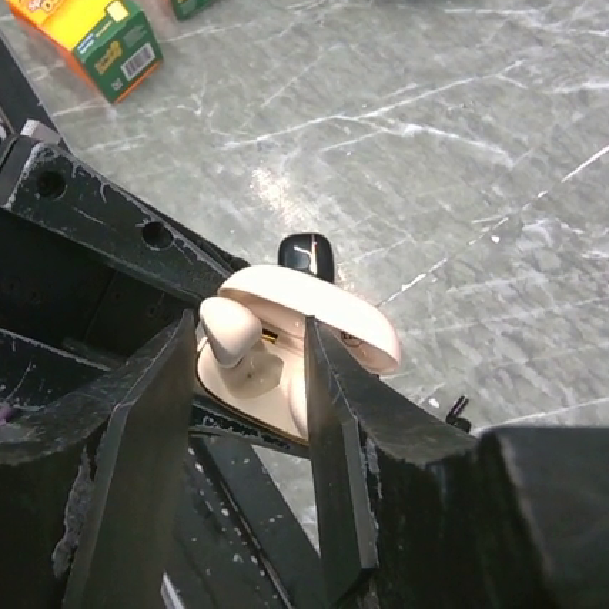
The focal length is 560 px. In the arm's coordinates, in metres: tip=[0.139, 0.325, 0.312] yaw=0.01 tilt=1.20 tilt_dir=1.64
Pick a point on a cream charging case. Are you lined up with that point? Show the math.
Cream charging case: pixel (264, 388)
Where the gripper would land, going straight down: (246, 333)
Offset right in the image ≈ 0.003 m
Offset up in the image ≈ -0.013 m
Image right, in the arm's axes = (cos(yaw), sin(yaw)) = (cos(0.01), sin(0.01)) = (1.000, 0.010)
Image up, in the arm's axes = (-sin(yaw), cos(yaw)) = (-0.010, 1.000)
Move = offset right * image right + offset up * image up = 0.003 * (1.000, 0.010) + (-0.013) * (-0.010, 1.000) = (0.003, -0.013) m
New position = tip + move = (0.139, 0.325) + (0.003, -0.013) = (0.142, 0.312) m
Length of the move = sqrt(0.003^2 + (-0.013)^2) = 0.013 m
Lined up (within 0.02 m)? 0.013 < 0.02, so yes
